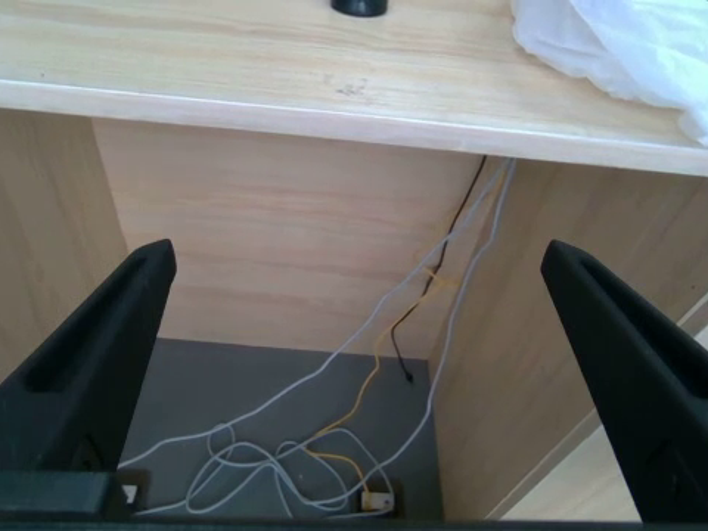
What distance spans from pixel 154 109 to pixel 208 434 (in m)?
1.04

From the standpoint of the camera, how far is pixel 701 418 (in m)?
0.08

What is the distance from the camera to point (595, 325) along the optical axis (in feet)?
0.38

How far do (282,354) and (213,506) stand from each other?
1.347ft

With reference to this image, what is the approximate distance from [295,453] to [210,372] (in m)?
0.32

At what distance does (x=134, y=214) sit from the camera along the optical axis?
1.01 m

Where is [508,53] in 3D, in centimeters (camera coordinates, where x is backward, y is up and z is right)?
(-41.1, 17.4, 12.6)

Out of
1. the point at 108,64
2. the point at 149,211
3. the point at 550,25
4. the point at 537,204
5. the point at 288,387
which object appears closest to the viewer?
the point at 108,64

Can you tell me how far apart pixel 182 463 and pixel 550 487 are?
803mm

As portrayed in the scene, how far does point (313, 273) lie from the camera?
1138 millimetres

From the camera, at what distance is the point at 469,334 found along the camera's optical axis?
1.06 meters

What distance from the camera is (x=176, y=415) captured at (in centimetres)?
118.8

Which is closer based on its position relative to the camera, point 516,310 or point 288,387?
point 516,310

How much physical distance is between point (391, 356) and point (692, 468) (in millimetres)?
1291

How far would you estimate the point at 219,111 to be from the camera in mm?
287

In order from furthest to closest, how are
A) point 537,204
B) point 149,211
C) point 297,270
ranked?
point 297,270 > point 149,211 > point 537,204

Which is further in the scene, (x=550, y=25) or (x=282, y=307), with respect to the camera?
(x=282, y=307)

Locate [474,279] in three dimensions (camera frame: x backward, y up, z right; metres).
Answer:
(-1.051, -0.031, 0.254)

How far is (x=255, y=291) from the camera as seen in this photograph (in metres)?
1.18

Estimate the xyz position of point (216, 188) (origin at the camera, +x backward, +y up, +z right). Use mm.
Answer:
(-967, 154, -276)

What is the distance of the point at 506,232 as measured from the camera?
2.992 ft

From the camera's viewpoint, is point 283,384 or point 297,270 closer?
point 297,270

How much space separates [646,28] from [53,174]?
0.81 m
